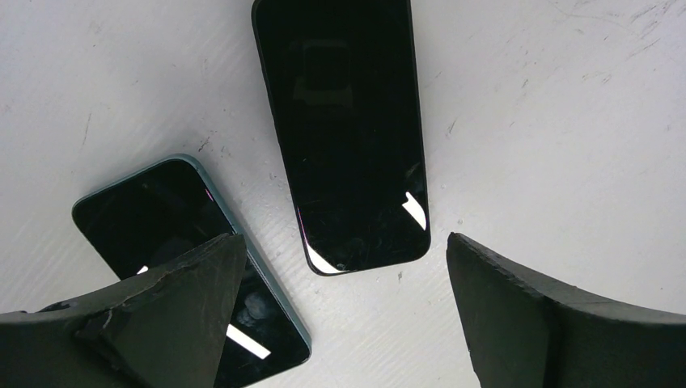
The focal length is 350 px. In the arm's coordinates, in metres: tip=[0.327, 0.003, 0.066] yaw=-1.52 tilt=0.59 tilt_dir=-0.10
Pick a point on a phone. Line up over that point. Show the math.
Phone: at (334, 44)
Where the gripper would land: (337, 207)
Offset right in the picture: about -0.001 m
Offset up in the picture: about 0.082 m
Picture right, in the arm's axes = (cos(yaw), sin(yaw)) = (cos(-1.52), sin(-1.52)) = (0.051, -0.999)
Picture up, in the arm's axes = (-sin(yaw), cos(yaw)) = (0.999, 0.051)
Move = offset right * picture right + offset up * picture up = -0.001 * (0.051, -0.999) + 0.082 * (0.999, 0.051) = (0.082, 0.005) m
New position = tip + move = (0.327, 0.003) + (0.082, 0.005) = (0.409, 0.008) m
Length of the move = sqrt(0.082^2 + 0.005^2) = 0.082 m
Lined up to begin with (within 0.02 m)? 0.082 >= 0.02, so no
